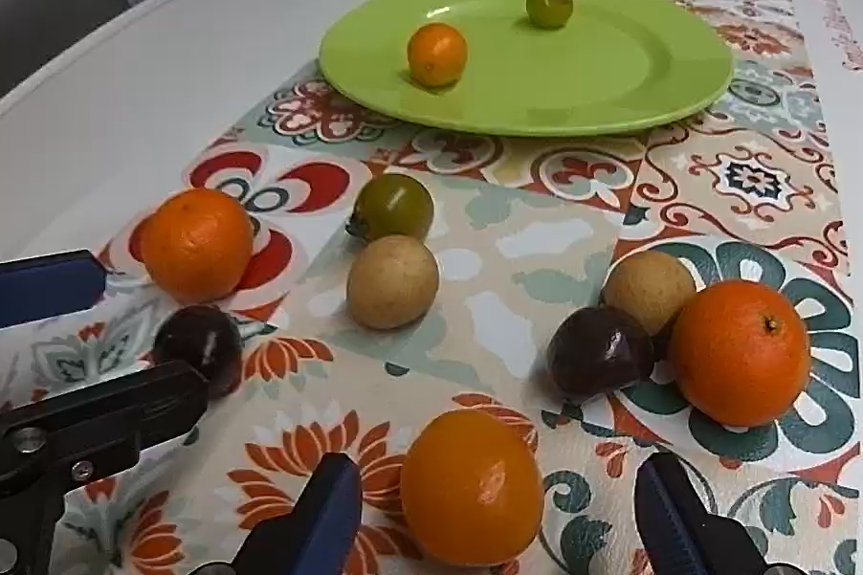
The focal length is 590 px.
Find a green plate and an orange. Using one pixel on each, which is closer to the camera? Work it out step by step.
Green plate: pixel (644, 78), depth ≈ 28.0 cm
Orange: pixel (474, 487), depth ≈ 12.0 cm
Comparison: 12.0 < 28.0
Closer: orange
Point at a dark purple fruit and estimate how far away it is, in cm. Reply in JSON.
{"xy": [201, 346], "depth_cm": 15.1}
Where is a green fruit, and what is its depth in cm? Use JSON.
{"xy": [550, 7], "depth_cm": 31.2}
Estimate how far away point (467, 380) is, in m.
0.17
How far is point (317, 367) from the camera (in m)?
0.17
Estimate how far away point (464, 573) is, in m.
0.13
